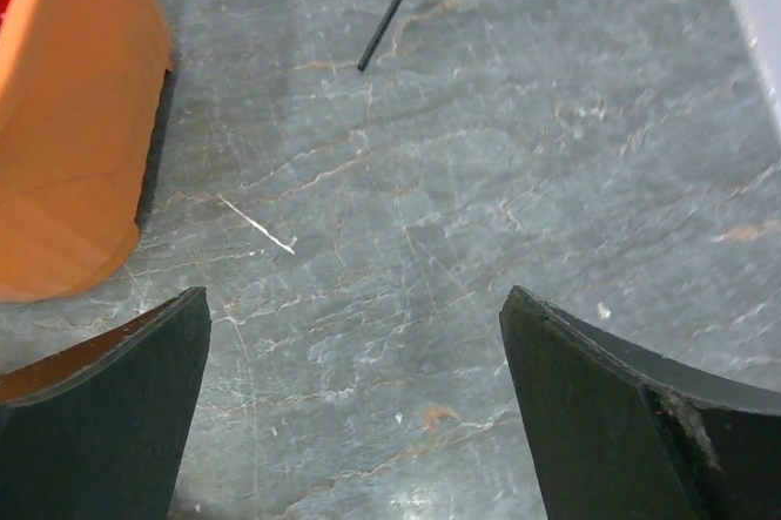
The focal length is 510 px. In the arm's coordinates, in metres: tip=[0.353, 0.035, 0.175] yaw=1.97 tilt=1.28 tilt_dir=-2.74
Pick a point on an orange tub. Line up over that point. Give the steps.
Orange tub: at (1, 214)
Going straight down, the gripper lands at: (365, 374)
Gap right in the image ≈ -0.152 m
Gap up in the image ≈ 0.050 m
Image right, in the arm's axes = (cos(yaw), sin(yaw)) = (cos(1.97), sin(1.97)) = (-0.389, 0.921)
Image up, in the arm's axes = (-sin(yaw), cos(yaw)) = (-0.921, -0.389)
Move = gap right · image right + gap up · image up = -0.152 · (-0.389, 0.921) + 0.050 · (-0.921, -0.389) = (0.013, -0.159) m
Target = tip + move = (0.353, 0.035) + (0.013, -0.159) = (0.366, -0.124) m
Length of the move = √(0.013² + (-0.159)²) = 0.160 m
Lined up to begin with (within 0.02 m)? 0.160 ≥ 0.02, so no
